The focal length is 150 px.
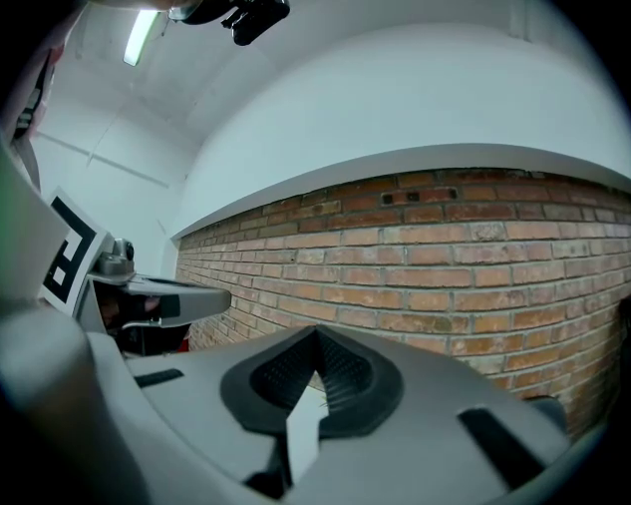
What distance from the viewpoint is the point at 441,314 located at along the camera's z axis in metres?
0.286

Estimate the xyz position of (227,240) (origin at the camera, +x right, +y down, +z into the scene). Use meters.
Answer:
(-0.528, -0.074, 0.830)

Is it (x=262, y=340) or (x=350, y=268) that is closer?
(x=262, y=340)

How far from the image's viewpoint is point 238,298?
0.672m

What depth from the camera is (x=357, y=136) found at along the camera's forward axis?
0.337m

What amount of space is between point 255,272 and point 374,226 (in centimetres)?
51.7

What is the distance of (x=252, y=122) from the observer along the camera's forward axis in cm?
74.6

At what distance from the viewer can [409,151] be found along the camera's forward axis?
27.5 centimetres

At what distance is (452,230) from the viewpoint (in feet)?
1.006

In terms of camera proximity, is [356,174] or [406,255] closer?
[406,255]

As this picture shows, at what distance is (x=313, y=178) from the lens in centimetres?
43.0

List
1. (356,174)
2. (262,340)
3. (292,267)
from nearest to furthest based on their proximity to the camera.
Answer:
1. (262,340)
2. (356,174)
3. (292,267)

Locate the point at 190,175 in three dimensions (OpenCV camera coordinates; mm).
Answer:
(-1593, -982, 1468)

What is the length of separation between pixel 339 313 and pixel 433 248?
0.314 metres

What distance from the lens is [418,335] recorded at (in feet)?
0.994

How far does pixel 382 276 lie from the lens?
0.381m

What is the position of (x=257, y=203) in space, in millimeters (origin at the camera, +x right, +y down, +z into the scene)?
(-253, -216, 617)

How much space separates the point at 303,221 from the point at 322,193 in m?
0.126

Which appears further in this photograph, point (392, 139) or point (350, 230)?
point (350, 230)

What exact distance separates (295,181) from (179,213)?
172.0 cm

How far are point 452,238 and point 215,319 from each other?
1134mm

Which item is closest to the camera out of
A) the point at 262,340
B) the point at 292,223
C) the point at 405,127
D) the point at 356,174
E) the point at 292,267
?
the point at 262,340

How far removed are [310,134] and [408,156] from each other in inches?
12.79
